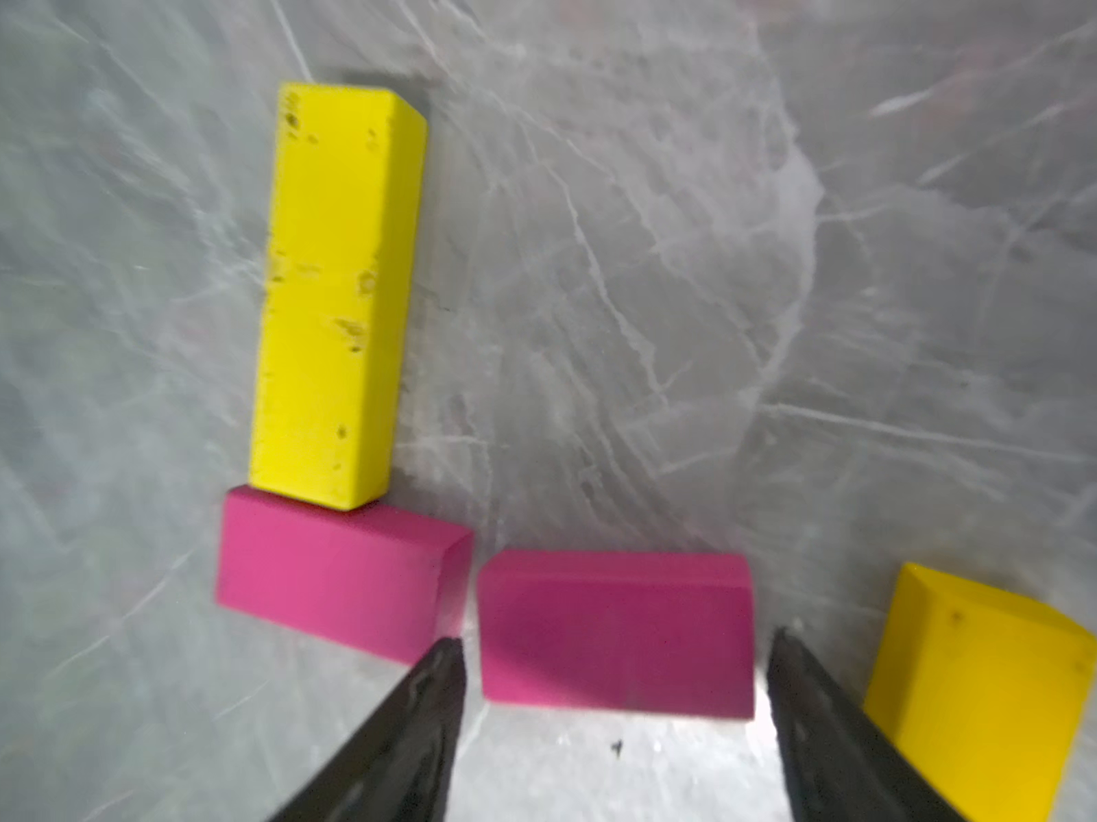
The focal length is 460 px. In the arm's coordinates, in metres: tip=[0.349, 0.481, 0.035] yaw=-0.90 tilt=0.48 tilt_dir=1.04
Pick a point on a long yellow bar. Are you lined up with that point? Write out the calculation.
Long yellow bar: at (333, 299)
Where the gripper would land: (600, 665)
Gap right in the image ≈ -0.063 m
Gap up in the image ≈ 0.072 m
Image right, in the arm's axes = (cos(yaw), sin(yaw)) = (cos(-0.90), sin(-0.90)) = (0.622, -0.783)
Image up, in the arm's axes = (-sin(yaw), cos(yaw)) = (0.783, 0.622)
Move = gap right × image right + gap up × image up = -0.063 × (0.622, -0.783) + 0.072 × (0.783, 0.622) = (0.017, 0.094) m
New position = tip + move = (0.349, 0.481) + (0.017, 0.094) = (0.366, 0.575) m
Distance to move = √(0.017² + 0.094²) = 0.096 m
Lined up (within 0.02 m)? 0.096 ≥ 0.02, so no
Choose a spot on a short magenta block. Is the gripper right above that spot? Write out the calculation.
Short magenta block: at (614, 635)
Where the gripper would land: (600, 665)
Gap right in the image ≈ 0.004 m
Gap up in the image ≈ 0.006 m
Image right, in the arm's axes = (cos(yaw), sin(yaw)) = (cos(-0.90), sin(-0.90)) = (0.622, -0.783)
Image up, in the arm's axes = (-sin(yaw), cos(yaw)) = (0.783, 0.622)
Move = gap right × image right + gap up × image up = 0.004 × (0.622, -0.783) + 0.006 × (0.783, 0.622) = (0.007, 0.001) m
New position = tip + move = (0.349, 0.481) + (0.007, 0.001) = (0.356, 0.482) m
Distance to move = √(0.007² + 0.001²) = 0.007 m
Lined up (within 0.02 m)? 0.007 < 0.02, so yes
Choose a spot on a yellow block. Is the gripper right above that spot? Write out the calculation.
Yellow block: at (978, 683)
Where the gripper would land: (600, 665)
Gap right in the image ≈ 0.071 m
Gap up in the image ≈ 0.001 m
Image right, in the arm's axes = (cos(yaw), sin(yaw)) = (cos(-0.90), sin(-0.90)) = (0.622, -0.783)
Image up, in the arm's axes = (-sin(yaw), cos(yaw)) = (0.783, 0.622)
Move = gap right × image right + gap up × image up = 0.071 × (0.622, -0.783) + 0.001 × (0.783, 0.622) = (0.045, -0.055) m
New position = tip + move = (0.349, 0.481) + (0.045, -0.055) = (0.394, 0.426) m
Distance to move = √(0.045² + (-0.055)²) = 0.071 m
Lined up (within 0.02 m)? 0.071 ≥ 0.02, so no
